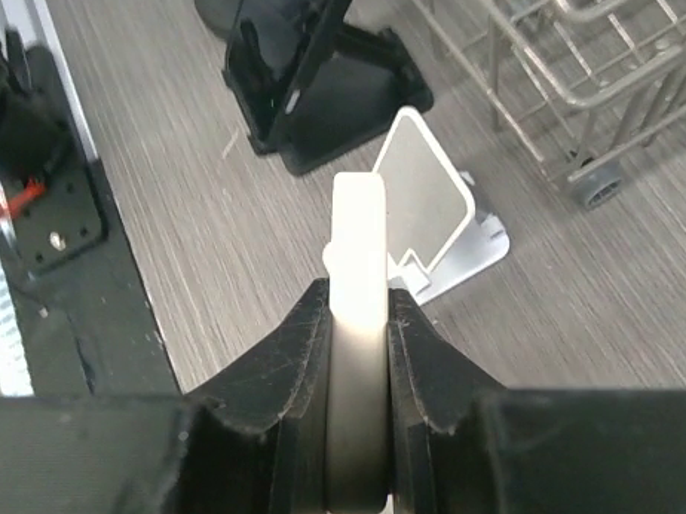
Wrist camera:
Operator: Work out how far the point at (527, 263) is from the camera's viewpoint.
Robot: approx. 35.5 centimetres
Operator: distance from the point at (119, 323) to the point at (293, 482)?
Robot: approx. 38.9 centimetres
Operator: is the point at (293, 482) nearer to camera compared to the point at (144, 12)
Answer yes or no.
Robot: yes
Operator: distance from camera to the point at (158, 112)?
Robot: approx. 45.5 centimetres
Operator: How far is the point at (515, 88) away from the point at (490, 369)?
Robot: approx. 18.6 centimetres
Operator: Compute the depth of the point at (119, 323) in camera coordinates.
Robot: approx. 42.0 centimetres
